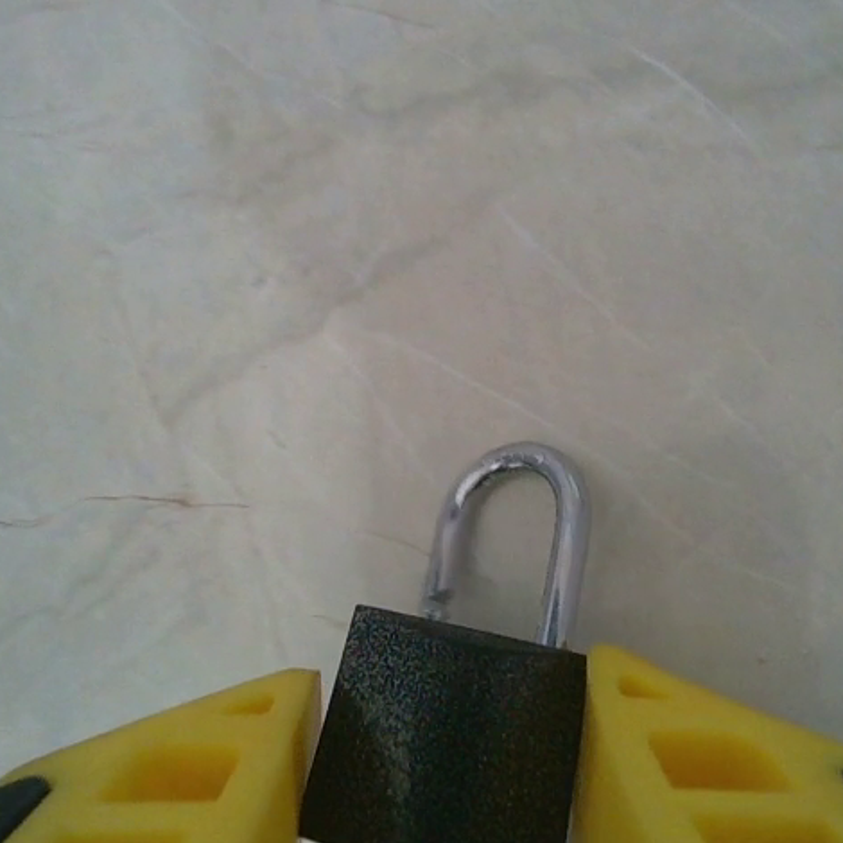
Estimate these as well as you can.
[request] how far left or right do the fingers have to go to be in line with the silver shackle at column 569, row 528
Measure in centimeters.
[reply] 2.0 cm right
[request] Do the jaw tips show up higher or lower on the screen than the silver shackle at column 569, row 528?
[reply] lower
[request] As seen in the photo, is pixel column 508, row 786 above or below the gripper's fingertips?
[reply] below
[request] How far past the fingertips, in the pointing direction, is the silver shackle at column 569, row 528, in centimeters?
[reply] 2.2 cm
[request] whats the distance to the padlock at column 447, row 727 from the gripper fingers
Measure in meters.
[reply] 0.011 m
